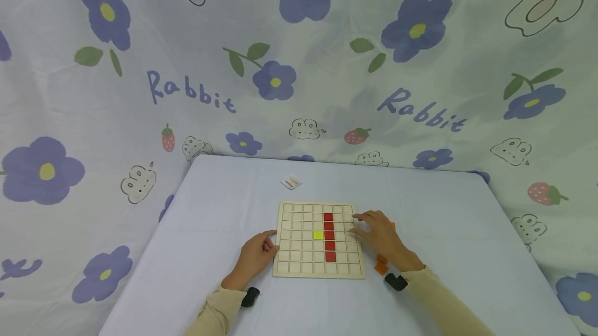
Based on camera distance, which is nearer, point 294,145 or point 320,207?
point 320,207

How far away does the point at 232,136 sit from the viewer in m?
0.70

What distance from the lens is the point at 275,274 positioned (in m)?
0.51

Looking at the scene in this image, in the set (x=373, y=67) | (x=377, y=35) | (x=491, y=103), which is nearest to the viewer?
(x=377, y=35)

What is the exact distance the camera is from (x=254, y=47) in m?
0.46

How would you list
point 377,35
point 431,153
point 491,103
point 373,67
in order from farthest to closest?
point 431,153, point 491,103, point 373,67, point 377,35

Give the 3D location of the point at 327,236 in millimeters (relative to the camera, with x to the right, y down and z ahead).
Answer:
(63, 203, 574)

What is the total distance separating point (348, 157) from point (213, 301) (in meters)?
0.56

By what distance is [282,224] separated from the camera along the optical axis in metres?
0.59

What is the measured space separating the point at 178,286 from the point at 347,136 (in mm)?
587

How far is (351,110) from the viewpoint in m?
0.57

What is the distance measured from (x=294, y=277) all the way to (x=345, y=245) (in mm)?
154

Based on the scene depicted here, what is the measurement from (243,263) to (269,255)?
0.06 m

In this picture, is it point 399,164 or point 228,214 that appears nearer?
point 228,214

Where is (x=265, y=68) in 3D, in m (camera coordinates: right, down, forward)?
(-0.087, -0.251, 0.494)

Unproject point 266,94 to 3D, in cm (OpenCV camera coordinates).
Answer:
(-9.6, -20.7, 54.6)

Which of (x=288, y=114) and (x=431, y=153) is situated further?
(x=431, y=153)

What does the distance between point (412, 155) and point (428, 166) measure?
0.10 meters

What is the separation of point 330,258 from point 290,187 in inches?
9.96

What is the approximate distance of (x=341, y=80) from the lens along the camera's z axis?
50.4 cm

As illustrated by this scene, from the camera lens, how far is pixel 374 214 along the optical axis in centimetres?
53.3

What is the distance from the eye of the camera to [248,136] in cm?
68.2

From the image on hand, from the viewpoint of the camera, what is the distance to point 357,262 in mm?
534
